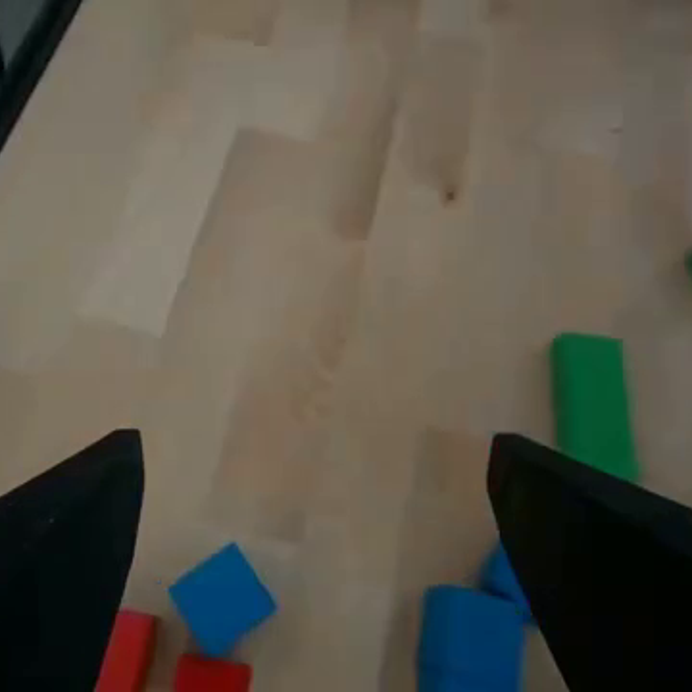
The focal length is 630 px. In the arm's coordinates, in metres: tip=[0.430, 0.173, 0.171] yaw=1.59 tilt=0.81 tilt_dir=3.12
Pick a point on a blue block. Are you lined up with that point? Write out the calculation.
Blue block: at (222, 596)
Spot straight below the gripper: (265, 569)
Error right in the image ≈ -0.017 m
Error up in the image ≈ -0.013 m
Image right, in the arm's axes = (cos(yaw), sin(yaw)) = (cos(1.59), sin(1.59)) = (-0.019, 1.000)
Image up, in the arm's axes = (-sin(yaw), cos(yaw)) = (-1.000, -0.019)
Move = error right · image right + error up · image up = -0.017 · (-0.019, 1.000) + (-0.013) · (-1.000, -0.019) = (0.013, -0.017) m
New position = tip + move = (0.430, 0.173) + (0.013, -0.017) = (0.443, 0.156) m
Length of the move = √(0.013² + (-0.017)²) = 0.021 m
Lined up (within 0.02 m)? 0.021 ≥ 0.02, so no
